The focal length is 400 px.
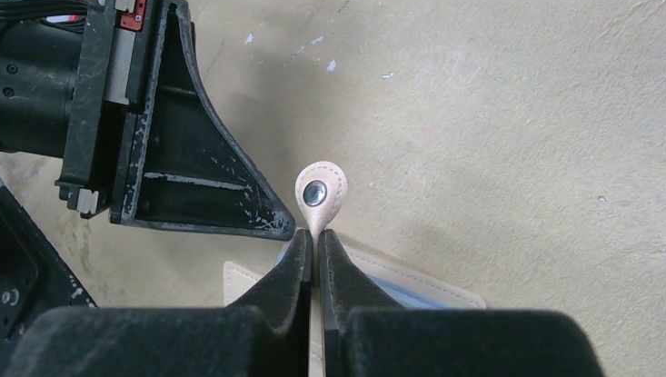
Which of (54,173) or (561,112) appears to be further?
(54,173)

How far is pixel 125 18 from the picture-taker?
15.1 centimetres

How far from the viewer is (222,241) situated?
24.7 centimetres

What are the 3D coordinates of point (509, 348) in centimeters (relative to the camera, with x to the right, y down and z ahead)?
(1.4, 1.3, 3.2)

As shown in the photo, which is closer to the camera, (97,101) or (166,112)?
(97,101)

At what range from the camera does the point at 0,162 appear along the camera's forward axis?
38.9 centimetres

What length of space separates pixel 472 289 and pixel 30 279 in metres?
0.34

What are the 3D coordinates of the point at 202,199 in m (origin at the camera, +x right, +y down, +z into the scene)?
(-0.060, 0.005, 0.179)

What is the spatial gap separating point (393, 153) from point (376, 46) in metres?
0.06

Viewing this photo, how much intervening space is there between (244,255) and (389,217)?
0.305 feet

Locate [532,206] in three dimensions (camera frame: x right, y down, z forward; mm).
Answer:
(88, 8, 176)

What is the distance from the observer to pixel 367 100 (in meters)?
0.22

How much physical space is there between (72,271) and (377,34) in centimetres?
29.3

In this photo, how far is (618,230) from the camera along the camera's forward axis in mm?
161

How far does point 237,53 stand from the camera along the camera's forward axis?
0.27m

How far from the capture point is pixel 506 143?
18.5 centimetres

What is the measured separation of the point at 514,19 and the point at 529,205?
0.09 m

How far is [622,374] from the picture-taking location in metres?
0.15

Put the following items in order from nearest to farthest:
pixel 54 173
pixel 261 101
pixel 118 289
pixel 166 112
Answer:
pixel 166 112, pixel 261 101, pixel 118 289, pixel 54 173

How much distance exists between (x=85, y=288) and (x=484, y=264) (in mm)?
288

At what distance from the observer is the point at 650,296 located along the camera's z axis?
0.15 metres

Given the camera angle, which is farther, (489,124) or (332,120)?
(332,120)

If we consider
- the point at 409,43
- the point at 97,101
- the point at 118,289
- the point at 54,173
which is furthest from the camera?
the point at 54,173
